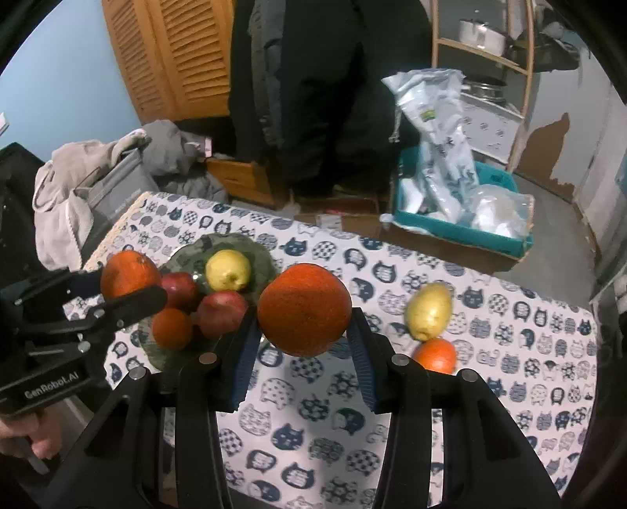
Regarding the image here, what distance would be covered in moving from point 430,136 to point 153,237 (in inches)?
24.98

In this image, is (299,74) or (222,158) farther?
(222,158)

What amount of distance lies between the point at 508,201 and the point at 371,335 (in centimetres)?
52.6

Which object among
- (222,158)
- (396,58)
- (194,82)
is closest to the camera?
(396,58)

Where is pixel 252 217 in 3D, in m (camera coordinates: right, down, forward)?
(-0.096, -0.069, 0.448)

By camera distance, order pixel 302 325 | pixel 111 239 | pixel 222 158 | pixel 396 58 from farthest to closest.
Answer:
1. pixel 222 158
2. pixel 111 239
3. pixel 396 58
4. pixel 302 325

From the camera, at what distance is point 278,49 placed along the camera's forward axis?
393mm

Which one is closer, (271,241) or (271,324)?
(271,324)

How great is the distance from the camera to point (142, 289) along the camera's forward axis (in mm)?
120

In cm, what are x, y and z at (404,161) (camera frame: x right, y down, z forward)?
(26.0, -23.5, 55.2)

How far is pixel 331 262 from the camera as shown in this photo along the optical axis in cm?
35.9

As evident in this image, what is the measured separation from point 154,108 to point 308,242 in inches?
39.82

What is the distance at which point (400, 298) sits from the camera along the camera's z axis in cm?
32.9

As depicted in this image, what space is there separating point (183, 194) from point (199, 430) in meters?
0.966

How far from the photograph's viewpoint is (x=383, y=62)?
38.1cm

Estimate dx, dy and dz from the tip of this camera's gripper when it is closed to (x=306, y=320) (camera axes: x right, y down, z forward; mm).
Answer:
(0, -8, -27)

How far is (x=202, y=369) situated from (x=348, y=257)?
0.308 m

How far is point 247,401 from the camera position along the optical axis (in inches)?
9.99

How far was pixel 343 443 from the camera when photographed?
221 millimetres

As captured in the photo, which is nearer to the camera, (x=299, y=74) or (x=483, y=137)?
(x=299, y=74)

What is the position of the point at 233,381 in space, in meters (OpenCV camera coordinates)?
(-0.023, 0.043, 0.070)

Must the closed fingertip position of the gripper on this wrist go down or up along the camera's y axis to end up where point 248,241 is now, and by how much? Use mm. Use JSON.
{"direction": "up", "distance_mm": 56}

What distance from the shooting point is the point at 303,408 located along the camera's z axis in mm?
241

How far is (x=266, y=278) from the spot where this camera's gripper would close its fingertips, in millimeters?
241

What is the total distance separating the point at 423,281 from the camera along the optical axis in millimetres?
331

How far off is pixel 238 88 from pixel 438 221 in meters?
0.589

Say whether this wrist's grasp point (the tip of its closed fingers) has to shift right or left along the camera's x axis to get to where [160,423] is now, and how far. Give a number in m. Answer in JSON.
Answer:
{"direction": "left", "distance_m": 0.049}
